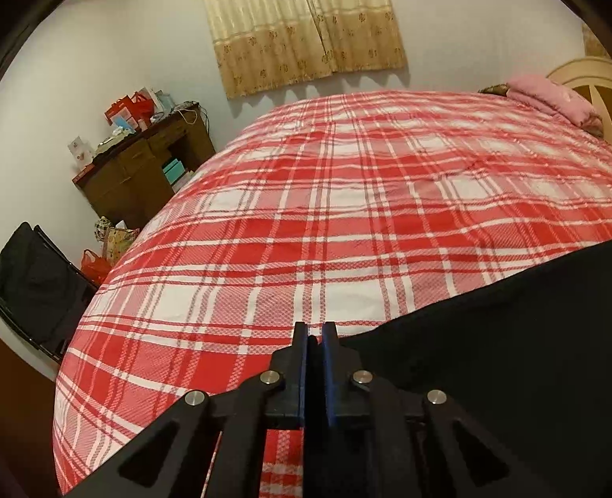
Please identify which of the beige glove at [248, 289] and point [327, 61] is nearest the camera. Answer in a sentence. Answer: I don't see a beige glove.
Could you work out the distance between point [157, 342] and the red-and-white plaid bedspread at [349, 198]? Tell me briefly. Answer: Roughly 25.2cm in a straight line.
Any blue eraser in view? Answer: nope
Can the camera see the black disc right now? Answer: nope
